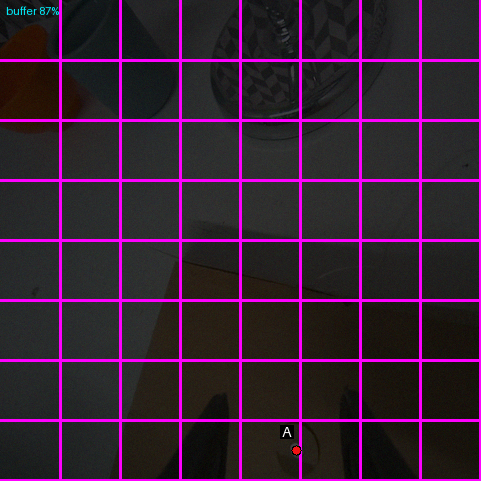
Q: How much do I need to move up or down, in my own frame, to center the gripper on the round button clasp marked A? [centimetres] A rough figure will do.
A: Down by 7 centimeters.
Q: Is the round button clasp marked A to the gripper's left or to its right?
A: Right.
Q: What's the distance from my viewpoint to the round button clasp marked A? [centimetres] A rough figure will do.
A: Approximately 14 centimeters.
